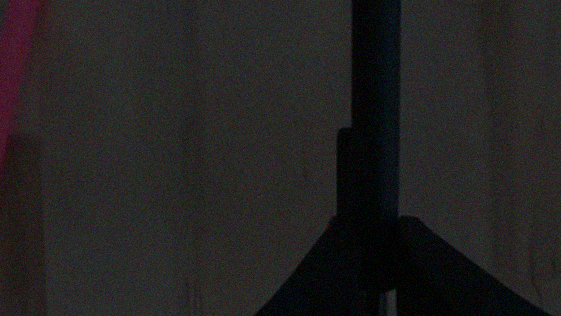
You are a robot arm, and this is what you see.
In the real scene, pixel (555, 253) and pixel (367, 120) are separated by 3.2 in, point to point.
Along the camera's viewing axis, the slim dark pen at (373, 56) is 3.5 in out.
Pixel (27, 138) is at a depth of 5.7 in.
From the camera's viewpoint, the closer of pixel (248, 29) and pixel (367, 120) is pixel (367, 120).
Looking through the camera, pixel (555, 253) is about 5.2 in away.
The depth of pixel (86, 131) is 5.6 in.
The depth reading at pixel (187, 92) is 5.5 in.
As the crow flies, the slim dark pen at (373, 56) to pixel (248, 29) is 2.2 in.
